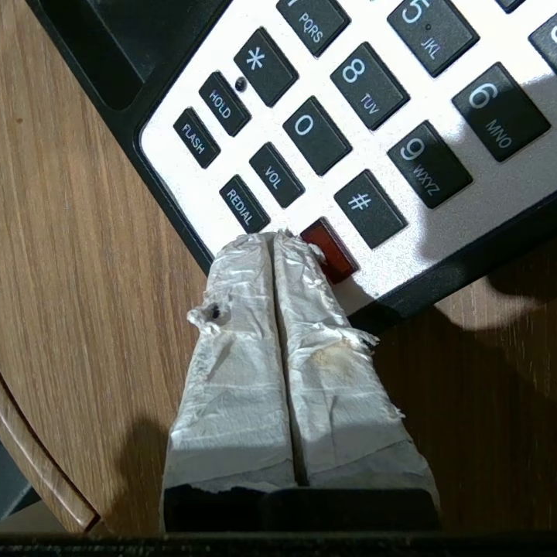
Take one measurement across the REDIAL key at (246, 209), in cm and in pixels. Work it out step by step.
Actual size ~ 1.5 cm
Endpoints: (228, 182), (261, 230)
Apparent size = sqrt((261 - 228)**2 + (230 - 182)**2) = 58 px
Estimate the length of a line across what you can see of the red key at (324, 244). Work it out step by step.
Actual size ~ 1.5 cm
Endpoints: (311, 224), (347, 278)
Apparent size = sqrt((347 - 311)**2 + (278 - 224)**2) = 65 px
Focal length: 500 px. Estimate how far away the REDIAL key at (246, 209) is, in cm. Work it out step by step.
Depth = focal length * actual size / apparent size = 500 * 1.5 / 58 = 12.9 cm
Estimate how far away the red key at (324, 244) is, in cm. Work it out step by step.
Depth = focal length * actual size / apparent size = 500 * 1.5 / 65 = 11.5 cm
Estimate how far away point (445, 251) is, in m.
0.100
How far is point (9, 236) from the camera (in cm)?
23.2
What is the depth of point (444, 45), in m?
0.089
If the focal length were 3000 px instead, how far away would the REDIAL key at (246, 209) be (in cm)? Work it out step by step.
Depth = focal length * actual size / apparent size = 3000 * 1.5 / 58 = 77.6 cm
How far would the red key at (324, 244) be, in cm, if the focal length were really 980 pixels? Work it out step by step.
Depth = focal length * actual size / apparent size = 980 * 1.5 / 65 = 22.6 cm
